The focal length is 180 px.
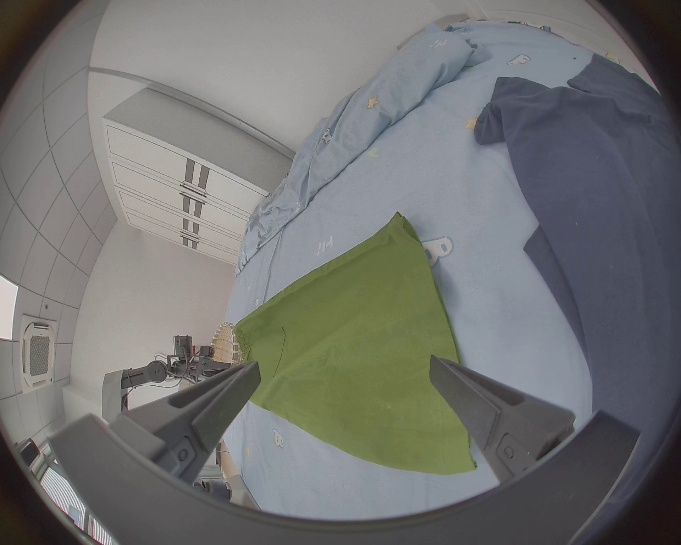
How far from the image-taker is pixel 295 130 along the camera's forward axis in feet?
4.04

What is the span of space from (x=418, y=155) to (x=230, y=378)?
34.7 cm

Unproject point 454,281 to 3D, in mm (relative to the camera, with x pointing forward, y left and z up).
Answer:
(162, -113, -8)

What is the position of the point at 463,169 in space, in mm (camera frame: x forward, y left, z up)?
(183, -154, 130)

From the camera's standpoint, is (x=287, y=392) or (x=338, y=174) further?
(x=338, y=174)

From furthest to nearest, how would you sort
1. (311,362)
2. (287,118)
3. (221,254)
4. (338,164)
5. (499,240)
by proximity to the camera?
(221,254) > (287,118) > (338,164) > (311,362) > (499,240)

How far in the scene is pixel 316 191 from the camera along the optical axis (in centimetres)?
51.6

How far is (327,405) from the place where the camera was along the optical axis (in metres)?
0.20

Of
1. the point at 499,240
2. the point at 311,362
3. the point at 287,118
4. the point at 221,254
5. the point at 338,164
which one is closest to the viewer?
the point at 499,240

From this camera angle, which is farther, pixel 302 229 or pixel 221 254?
pixel 221 254

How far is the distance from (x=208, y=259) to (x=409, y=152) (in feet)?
9.27

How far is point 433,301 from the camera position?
166 mm

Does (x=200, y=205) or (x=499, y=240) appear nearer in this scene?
(x=499, y=240)

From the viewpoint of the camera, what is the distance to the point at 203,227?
1.61m

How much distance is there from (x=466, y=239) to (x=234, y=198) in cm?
156.7

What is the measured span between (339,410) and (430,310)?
0.15 m

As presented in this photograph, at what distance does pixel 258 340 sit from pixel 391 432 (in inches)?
15.11

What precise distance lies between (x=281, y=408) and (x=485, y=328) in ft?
1.04

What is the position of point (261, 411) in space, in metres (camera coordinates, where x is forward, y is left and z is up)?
(0.361, 0.189, -0.337)

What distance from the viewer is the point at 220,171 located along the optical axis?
1.03 metres

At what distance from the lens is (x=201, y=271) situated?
222.6 cm

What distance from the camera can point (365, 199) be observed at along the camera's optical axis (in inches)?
12.76

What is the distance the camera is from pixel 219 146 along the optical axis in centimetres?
102.0
